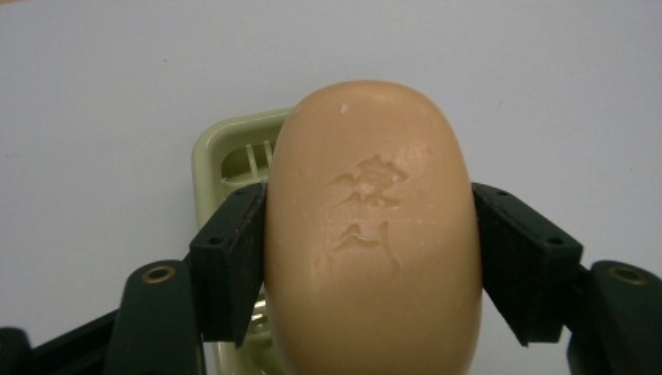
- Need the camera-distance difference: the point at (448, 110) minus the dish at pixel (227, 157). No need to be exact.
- 46 mm.
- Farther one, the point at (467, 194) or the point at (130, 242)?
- The point at (130, 242).
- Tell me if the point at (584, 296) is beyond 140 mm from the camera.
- No.
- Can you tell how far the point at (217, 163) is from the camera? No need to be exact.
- 157 mm.
